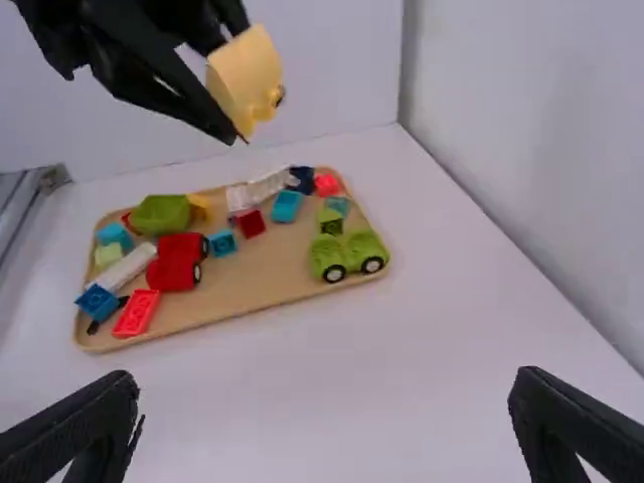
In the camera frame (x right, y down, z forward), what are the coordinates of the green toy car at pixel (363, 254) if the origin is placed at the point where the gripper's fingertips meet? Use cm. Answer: (4.8, -2.5, 38.5)
